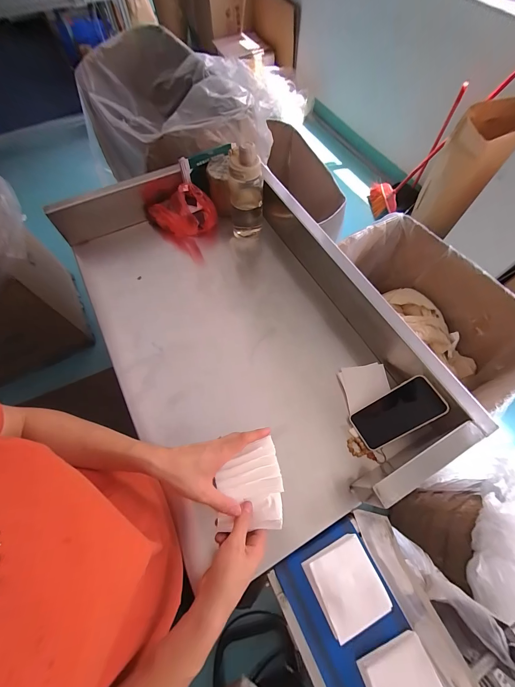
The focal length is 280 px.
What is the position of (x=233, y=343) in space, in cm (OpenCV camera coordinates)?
(-5.2, 0.0, 59.7)

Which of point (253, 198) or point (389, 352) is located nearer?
point (389, 352)

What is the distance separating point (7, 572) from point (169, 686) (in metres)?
0.234

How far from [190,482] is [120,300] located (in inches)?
19.26

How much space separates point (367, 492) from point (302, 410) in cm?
17.6

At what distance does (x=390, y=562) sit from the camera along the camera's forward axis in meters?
0.392

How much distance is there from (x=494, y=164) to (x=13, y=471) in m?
1.890

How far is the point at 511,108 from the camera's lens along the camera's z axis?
1268 millimetres

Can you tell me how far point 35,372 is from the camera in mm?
1310

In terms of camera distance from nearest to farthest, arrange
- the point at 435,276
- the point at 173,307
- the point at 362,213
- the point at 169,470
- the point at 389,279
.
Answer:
the point at 169,470, the point at 173,307, the point at 435,276, the point at 389,279, the point at 362,213

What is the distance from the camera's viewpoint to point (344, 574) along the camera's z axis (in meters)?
0.406

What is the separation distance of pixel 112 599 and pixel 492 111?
2090mm

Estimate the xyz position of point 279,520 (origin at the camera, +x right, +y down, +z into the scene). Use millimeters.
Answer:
(32, 259, 403)

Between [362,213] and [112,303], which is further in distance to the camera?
[362,213]

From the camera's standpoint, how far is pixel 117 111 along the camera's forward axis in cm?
89.7

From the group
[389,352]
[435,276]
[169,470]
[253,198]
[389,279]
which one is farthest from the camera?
[389,279]

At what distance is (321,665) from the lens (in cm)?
38.2

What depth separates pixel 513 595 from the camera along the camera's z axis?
50.3 cm

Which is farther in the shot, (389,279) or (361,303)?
(389,279)

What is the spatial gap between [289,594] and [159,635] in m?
0.190

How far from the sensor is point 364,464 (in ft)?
1.654

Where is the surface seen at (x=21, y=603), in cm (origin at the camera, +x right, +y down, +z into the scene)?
(-16.2, 17.9, 18.9)

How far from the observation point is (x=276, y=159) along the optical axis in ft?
4.578
